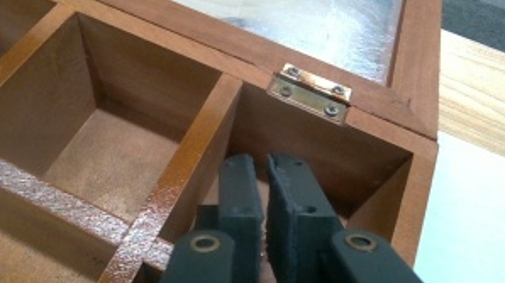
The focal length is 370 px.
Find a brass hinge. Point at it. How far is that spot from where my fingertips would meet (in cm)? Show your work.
Where the fingertips would meet: at (255, 185), depth ≈ 11.2 cm
Brass hinge: at (300, 87), depth ≈ 12.0 cm
Forward = object depth - fingertip depth = 12.0 - 11.2 = 0.8 cm
Right of the fingertips ≈ 1.5 cm
Down from the fingertips ≈ -3.2 cm
Distance = √(forward² + right² + down²) = √(0.8² + 1.5² + (-3.2)²) = 3.6 cm
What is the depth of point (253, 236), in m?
0.074
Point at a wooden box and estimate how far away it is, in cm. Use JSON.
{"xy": [63, 109], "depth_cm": 14.2}
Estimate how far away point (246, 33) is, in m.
0.133
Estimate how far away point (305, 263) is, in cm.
7.3
